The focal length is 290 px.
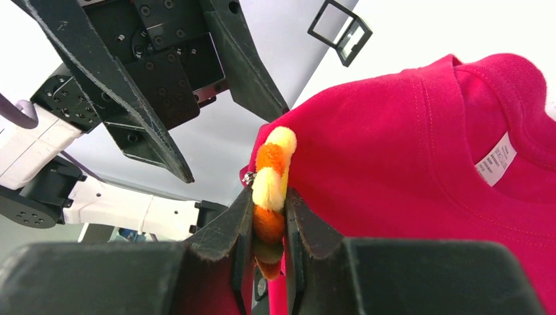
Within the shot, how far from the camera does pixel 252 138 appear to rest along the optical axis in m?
0.766

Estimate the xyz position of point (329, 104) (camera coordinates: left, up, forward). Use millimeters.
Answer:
(-29, 28, 152)

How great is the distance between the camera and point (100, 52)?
0.445 feet

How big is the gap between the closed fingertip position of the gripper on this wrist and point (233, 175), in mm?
711

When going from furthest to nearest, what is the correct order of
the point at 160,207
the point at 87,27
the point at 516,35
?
1. the point at 160,207
2. the point at 516,35
3. the point at 87,27

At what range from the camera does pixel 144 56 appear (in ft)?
0.556

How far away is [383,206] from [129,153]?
16.2 cm

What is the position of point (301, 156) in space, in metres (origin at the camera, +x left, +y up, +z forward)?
(-0.014, 0.000, 0.156)

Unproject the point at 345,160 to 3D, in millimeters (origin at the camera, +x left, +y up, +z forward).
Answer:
(-40, -2, 161)

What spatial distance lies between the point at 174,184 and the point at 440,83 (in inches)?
31.85

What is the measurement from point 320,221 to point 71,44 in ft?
0.449

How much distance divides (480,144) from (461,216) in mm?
47

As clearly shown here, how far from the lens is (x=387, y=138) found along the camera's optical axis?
0.159m

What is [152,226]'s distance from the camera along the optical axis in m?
0.466

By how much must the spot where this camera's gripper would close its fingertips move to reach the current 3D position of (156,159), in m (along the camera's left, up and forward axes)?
(0.068, 0.017, 0.020)

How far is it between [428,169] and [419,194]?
0.018 meters

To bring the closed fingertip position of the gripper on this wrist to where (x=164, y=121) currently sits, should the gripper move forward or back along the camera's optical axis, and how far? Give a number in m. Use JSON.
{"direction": "forward", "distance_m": 0.041}

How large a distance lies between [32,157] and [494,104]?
460 mm

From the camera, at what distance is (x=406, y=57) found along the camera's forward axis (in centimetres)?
36.5

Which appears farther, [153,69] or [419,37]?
[419,37]

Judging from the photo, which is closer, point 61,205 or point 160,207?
point 61,205

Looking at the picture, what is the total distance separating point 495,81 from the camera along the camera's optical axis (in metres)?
0.163

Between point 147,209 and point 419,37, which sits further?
point 147,209

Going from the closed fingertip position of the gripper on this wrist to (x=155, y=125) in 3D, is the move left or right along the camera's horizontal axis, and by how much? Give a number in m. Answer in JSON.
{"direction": "left", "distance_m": 0.056}

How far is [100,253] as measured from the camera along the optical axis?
0.107ft

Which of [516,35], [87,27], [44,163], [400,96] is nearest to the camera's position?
[87,27]

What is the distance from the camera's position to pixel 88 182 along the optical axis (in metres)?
0.437
